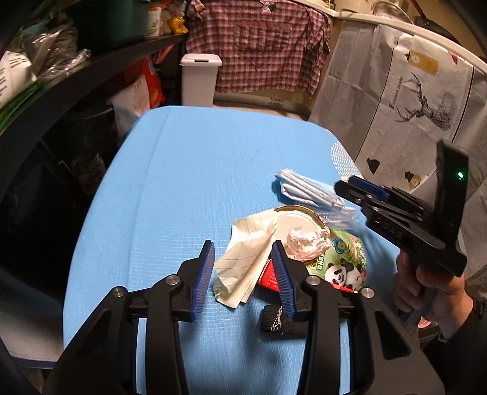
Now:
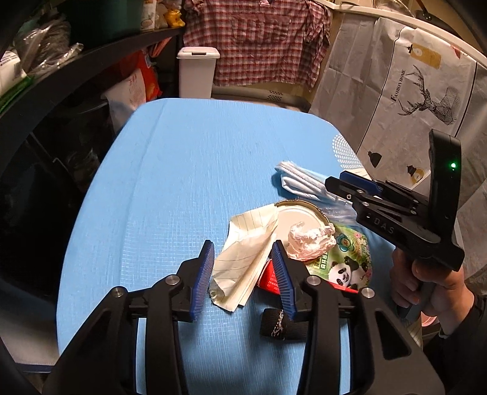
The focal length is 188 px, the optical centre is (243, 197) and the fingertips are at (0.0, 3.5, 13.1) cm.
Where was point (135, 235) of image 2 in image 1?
[143, 237]
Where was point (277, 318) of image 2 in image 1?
[276, 314]
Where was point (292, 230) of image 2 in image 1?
[291, 233]
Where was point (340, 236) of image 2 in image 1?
[336, 240]
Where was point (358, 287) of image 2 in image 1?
[354, 287]
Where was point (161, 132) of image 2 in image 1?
[166, 139]
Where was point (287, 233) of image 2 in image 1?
[286, 235]
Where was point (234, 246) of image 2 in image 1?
[237, 247]
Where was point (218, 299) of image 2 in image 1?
[222, 296]
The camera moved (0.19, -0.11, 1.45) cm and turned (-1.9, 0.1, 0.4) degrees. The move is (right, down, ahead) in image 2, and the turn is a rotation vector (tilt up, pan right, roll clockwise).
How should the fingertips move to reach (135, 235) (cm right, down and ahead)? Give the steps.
Match in image 1: (143, 237)
Lens distortion: too large to triangulate
Depth ≈ 16.6 cm
Right of the camera ≈ -11.1 cm
Down from the camera ≈ 3.9 cm
Offset = (right, down, depth) - fingertips = (-11.1, 3.9, 16.6) - (0.0, 3.5, 13.1) = (-11.1, 0.4, 3.5) cm
Between the fingers? no
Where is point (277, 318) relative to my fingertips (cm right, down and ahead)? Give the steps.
Match in image 1: (276, 314)
Lens distortion: too large to triangulate
Depth ≈ 12.4 cm
Right of the camera ≈ 2.7 cm
Down from the camera ≈ 9.6 cm
Offset = (right, down, depth) - fingertips = (2.7, 9.6, 12.4) - (0.0, 3.5, 13.1) = (2.7, 6.1, -0.7) cm
Between the fingers? no
